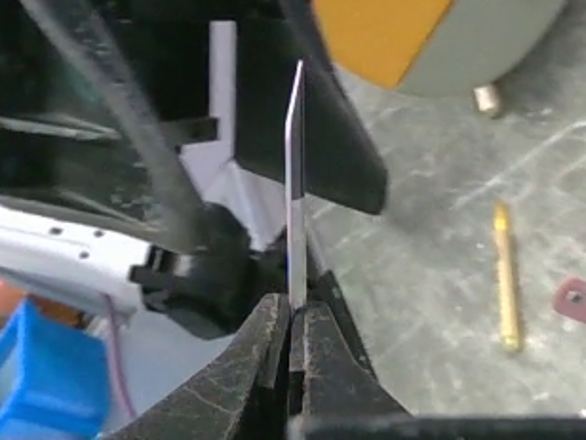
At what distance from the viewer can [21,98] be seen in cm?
21.4

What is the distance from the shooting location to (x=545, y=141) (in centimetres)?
49.0

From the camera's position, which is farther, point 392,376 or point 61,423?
point 61,423

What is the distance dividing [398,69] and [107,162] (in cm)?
30.5

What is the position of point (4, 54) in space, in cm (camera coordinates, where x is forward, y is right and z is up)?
(20.9, -7.9, 4.6)

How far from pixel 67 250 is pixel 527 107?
33.9 centimetres

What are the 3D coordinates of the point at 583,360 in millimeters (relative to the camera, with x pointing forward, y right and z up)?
(403, 159, -77)

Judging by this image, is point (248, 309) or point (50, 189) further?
point (248, 309)

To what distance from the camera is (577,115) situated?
0.478m

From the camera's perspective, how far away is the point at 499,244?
477 mm

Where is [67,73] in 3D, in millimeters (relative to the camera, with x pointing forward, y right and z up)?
(213, -63, 41)

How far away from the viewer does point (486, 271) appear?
1.601 ft

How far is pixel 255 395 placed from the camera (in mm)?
94

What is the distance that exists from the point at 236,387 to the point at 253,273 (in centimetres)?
48.5

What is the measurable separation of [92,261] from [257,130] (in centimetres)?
32.0

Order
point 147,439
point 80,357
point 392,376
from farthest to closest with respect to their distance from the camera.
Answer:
point 80,357, point 392,376, point 147,439

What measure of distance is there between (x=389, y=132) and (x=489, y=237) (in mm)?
177

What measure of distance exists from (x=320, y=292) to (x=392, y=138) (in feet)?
0.474

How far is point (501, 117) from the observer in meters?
0.536

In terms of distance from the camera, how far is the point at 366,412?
0.085 meters

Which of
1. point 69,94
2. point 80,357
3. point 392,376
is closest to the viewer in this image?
point 69,94

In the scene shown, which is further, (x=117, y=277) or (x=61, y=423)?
(x=61, y=423)

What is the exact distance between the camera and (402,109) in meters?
0.640
